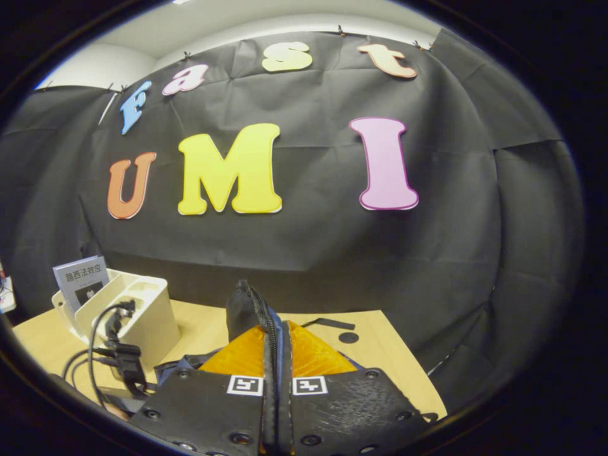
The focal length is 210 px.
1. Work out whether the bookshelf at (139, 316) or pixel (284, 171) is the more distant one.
Farther: pixel (284, 171)
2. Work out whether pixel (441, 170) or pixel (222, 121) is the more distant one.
Farther: pixel (222, 121)
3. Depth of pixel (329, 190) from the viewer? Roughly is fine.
Looks like 58 centimetres.
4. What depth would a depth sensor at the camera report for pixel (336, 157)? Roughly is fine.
Its depth is about 57 centimetres.
